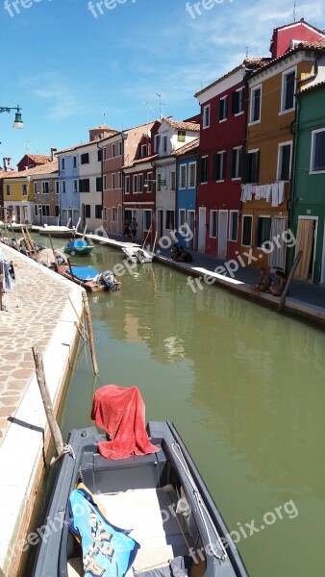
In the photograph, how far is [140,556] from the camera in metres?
4.42

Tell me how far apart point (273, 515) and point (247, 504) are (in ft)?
1.12

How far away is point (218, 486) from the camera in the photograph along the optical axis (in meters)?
5.93

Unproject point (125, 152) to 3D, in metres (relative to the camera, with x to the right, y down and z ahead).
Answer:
(-2.97, -10.91, 36.81)

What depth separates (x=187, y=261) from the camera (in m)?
23.1

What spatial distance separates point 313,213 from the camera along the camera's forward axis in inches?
637

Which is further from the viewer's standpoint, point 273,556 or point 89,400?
point 89,400

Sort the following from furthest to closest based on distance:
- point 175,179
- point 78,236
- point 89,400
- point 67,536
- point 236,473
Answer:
1. point 78,236
2. point 175,179
3. point 89,400
4. point 236,473
5. point 67,536

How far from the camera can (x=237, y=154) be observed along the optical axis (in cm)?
2164

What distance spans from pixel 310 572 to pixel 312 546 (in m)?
0.37

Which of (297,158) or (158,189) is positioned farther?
(158,189)

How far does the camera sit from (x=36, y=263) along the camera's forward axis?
72.1 feet

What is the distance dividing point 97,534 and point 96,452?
1.31m

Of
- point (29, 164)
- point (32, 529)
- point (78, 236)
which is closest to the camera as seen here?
point (32, 529)

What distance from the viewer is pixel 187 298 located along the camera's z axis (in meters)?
17.5

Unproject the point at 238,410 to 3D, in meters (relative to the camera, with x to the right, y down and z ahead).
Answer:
(1.36, 2.17, 8.19)

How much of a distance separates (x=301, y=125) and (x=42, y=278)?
36.7 feet

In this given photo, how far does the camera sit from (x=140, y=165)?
1329 inches

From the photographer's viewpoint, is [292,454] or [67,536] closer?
[67,536]

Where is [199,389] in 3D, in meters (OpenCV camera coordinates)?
(0.73, 1.99, 8.99)

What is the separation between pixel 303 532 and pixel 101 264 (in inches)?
863

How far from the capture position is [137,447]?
5562 millimetres

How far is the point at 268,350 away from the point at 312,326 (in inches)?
84.3
